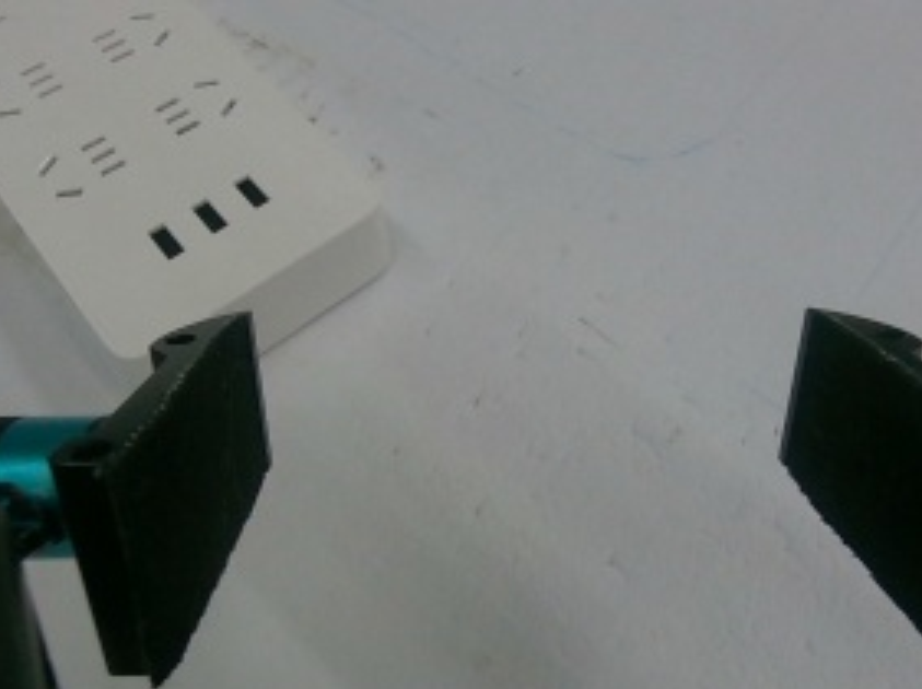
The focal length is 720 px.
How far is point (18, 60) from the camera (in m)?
0.230
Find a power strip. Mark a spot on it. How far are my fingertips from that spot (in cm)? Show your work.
Where the fingertips would meet: at (524, 434), depth: about 11.2 cm
Power strip: at (195, 211), depth: about 20.2 cm
Forward = object depth - fingertip depth = 20.2 - 11.2 = 9.0 cm
Right of the fingertips: about -8.6 cm
Down from the fingertips: about -5.8 cm
Total distance = sqrt(forward^2 + right^2 + down^2) = sqrt(9.0^2 + (-8.6)^2 + (-5.8)^2) = 13.7 cm
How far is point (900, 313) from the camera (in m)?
0.224
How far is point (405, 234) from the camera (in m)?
0.236
